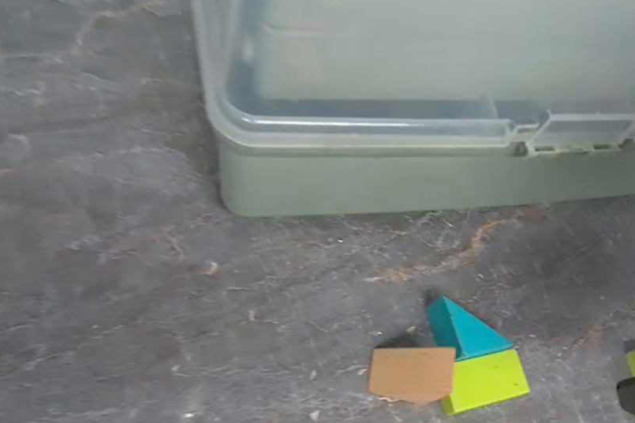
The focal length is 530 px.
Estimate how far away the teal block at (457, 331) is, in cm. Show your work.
Actual size ≈ 4.9 cm
Edges: (428, 309), (489, 355)
Apparent size = √((489 - 428)² + (355 - 309)²) = 76 px
Depth = focal length · actual size / apparent size = 530 · 4.9 / 76 = 34.2 cm
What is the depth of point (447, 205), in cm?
39.3
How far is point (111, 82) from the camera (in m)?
0.38
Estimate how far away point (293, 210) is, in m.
0.36
